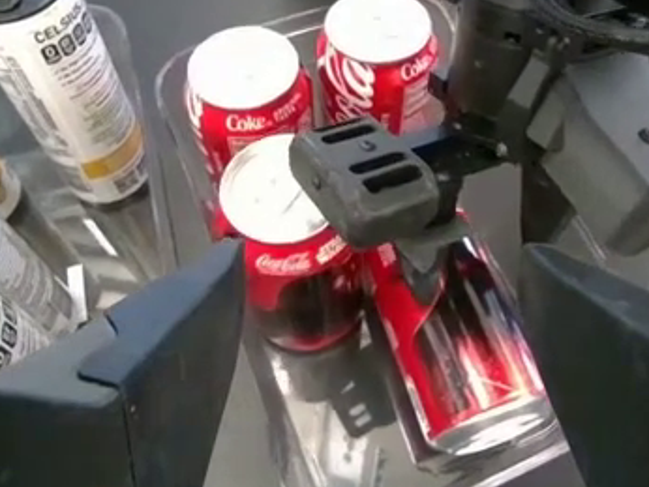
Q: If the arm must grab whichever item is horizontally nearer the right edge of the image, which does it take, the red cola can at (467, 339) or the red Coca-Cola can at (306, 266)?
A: The red cola can
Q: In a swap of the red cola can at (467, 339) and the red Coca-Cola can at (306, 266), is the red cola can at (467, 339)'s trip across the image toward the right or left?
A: Left
